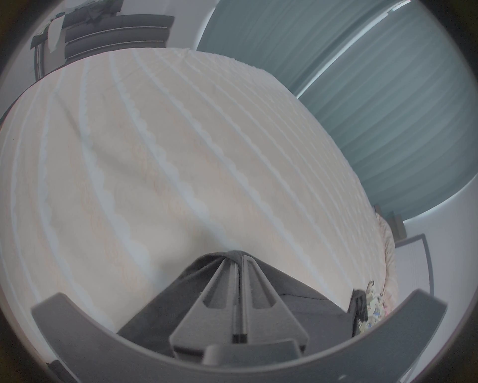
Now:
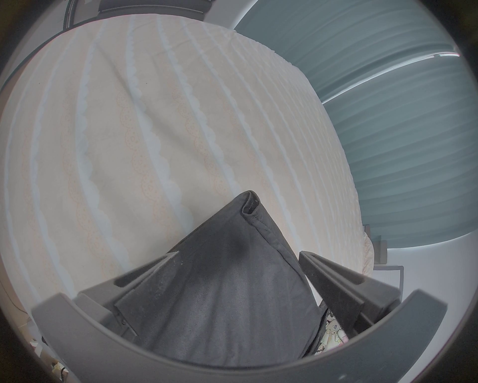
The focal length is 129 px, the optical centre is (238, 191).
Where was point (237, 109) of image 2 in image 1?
[192, 119]
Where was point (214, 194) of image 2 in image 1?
[170, 220]
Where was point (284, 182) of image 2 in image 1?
[265, 185]
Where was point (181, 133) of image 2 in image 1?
[126, 159]
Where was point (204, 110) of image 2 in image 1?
[152, 130]
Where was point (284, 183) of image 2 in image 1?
[265, 186]
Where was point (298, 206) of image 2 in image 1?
[291, 208]
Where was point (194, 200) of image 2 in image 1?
[146, 231]
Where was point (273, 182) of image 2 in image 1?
[250, 189]
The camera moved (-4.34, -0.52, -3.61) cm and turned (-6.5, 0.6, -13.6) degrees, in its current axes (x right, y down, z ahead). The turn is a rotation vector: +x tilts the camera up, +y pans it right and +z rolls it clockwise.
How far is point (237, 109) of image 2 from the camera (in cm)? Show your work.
In image 1: (192, 119)
Lens distortion: too large to triangulate
Estimated depth ≈ 20.9 cm
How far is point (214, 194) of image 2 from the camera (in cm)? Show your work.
In image 1: (170, 220)
Lens distortion: too large to triangulate
Estimated depth ≈ 15.6 cm
